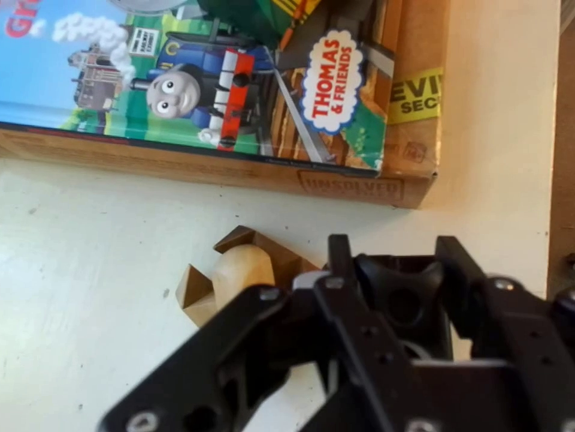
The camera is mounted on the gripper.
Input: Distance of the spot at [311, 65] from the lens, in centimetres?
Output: 22.6
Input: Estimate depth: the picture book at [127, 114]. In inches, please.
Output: 9.1
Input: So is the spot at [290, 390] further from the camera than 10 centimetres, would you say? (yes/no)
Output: yes
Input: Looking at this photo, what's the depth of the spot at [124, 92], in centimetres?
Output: 23.4
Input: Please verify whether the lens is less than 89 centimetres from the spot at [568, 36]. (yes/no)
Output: no
